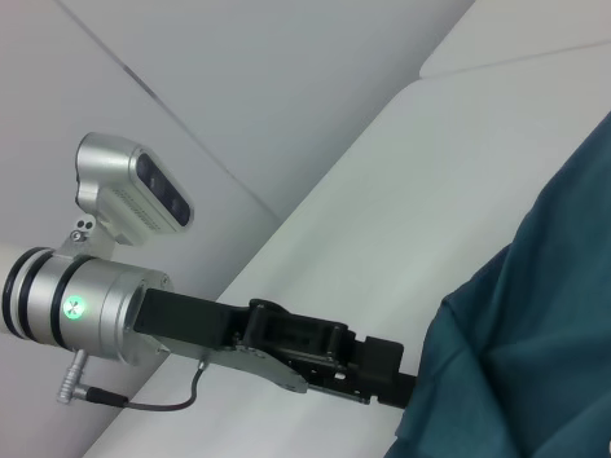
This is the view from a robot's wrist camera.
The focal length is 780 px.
Q: what depth is point (574, 421) at
1) 4.9 cm 2) 9.4 cm 3) 17.8 cm 4) 33.7 cm
A: 4) 33.7 cm
Q: What's the distance between point (409, 23) and point (395, 1)?
1) 2.0 cm 2) 3.0 cm
A: 2) 3.0 cm
Q: How far off is point (227, 453) from whoever took this picture?
1) 30.5 cm 2) 57.3 cm
A: 2) 57.3 cm
Q: How far away from the viewer does point (409, 23) sit?
1) 43.5 cm 2) 90.7 cm 3) 20.8 cm 4) 10.0 cm
A: 2) 90.7 cm
Q: Point (227, 453) is how far from point (574, 421)?
1) 30.3 cm 2) 45.2 cm
A: 1) 30.3 cm
Q: Please compute the straight-line distance between point (62, 223) and point (400, 304).
1) 98.1 cm 2) 26.5 cm 3) 41.0 cm 4) 63.4 cm
A: 3) 41.0 cm
